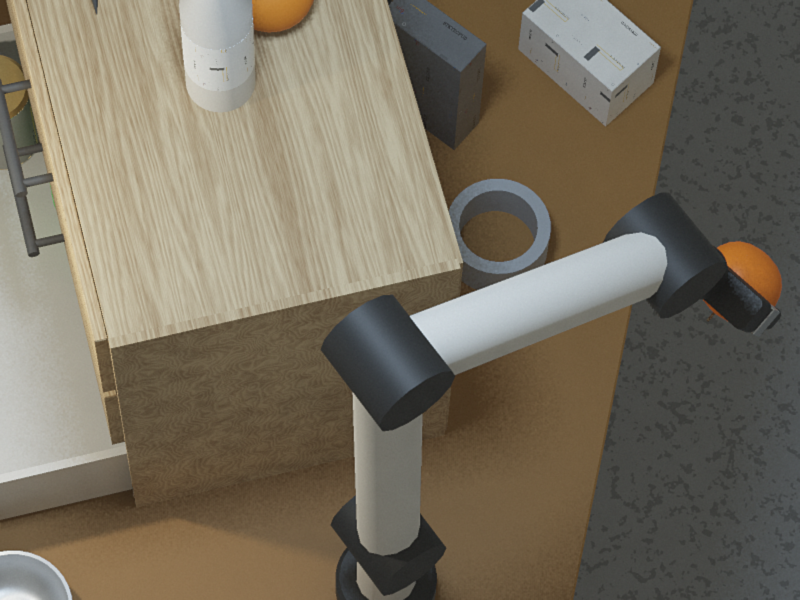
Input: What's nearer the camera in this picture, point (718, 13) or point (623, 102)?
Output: point (623, 102)
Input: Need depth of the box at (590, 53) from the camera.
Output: Roughly 10.3 feet.
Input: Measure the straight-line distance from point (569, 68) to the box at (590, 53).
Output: I get 0.1 feet.
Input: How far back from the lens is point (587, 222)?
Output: Around 10.4 feet.
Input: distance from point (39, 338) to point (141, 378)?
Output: Straight line: 1.2 feet.
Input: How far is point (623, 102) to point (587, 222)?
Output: Estimated: 0.4 feet.
